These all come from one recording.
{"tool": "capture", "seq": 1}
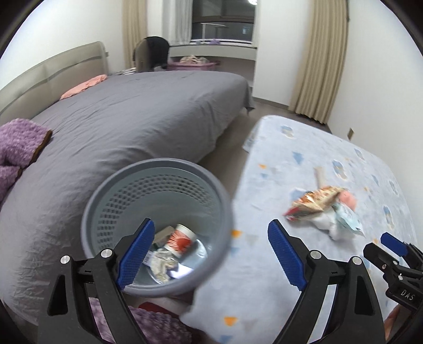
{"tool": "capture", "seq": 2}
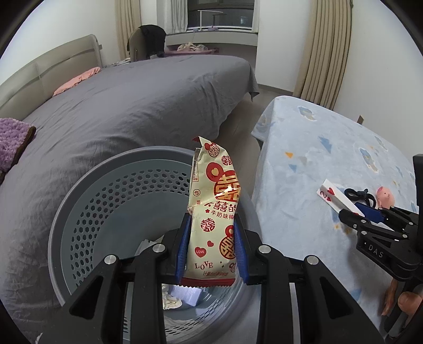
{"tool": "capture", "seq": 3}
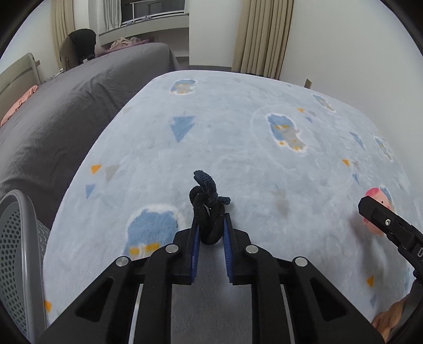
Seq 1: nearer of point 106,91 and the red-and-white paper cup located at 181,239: The red-and-white paper cup located at 181,239
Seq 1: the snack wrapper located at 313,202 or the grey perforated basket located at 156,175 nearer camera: The snack wrapper
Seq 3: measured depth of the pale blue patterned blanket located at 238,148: 18.3cm
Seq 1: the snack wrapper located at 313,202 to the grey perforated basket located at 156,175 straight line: 32.1cm
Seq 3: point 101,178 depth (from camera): 14.8cm
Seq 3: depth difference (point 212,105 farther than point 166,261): 17.2cm
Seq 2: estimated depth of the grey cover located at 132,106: 33.6cm
